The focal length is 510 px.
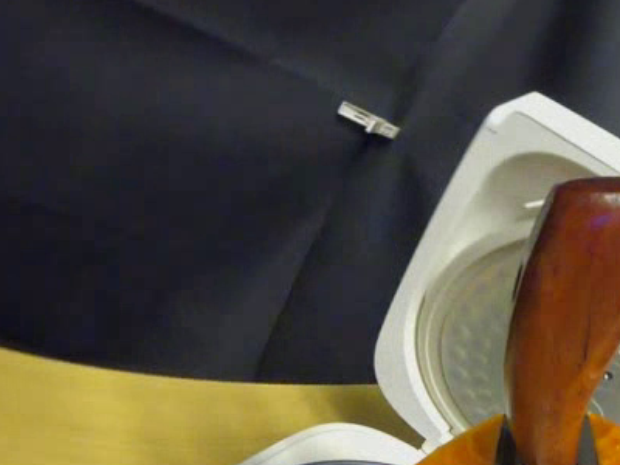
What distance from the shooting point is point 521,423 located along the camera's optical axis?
0.308 ft

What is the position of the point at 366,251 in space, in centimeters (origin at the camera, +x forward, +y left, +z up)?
(75.5, -8.6, -3.3)

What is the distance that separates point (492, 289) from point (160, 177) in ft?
2.60

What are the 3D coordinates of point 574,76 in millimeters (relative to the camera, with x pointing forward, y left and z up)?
(514, -311, 219)

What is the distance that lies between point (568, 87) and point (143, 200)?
76.1 cm

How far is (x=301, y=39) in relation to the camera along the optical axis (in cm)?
85.1

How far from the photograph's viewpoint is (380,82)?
2.448ft

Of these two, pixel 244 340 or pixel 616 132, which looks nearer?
pixel 616 132

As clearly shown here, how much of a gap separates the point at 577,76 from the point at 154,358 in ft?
3.31

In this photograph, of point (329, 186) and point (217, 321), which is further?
point (217, 321)

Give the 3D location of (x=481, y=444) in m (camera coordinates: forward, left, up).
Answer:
(0.112, -0.037, -0.062)

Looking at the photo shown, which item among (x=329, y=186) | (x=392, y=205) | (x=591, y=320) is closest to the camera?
(x=591, y=320)

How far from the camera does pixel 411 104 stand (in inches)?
27.56

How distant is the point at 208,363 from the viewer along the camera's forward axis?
1.04 metres

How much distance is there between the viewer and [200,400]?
626 mm

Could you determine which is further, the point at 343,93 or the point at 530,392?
the point at 343,93

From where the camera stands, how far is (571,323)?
7.6 centimetres

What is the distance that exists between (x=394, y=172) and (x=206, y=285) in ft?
1.67

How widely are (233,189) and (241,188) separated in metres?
0.02

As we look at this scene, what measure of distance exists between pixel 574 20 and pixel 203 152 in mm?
685

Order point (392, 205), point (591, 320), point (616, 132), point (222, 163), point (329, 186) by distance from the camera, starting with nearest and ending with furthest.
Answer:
1. point (591, 320)
2. point (616, 132)
3. point (392, 205)
4. point (329, 186)
5. point (222, 163)

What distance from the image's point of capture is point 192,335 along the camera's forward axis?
103.2cm

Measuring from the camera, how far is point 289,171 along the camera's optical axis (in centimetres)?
87.4
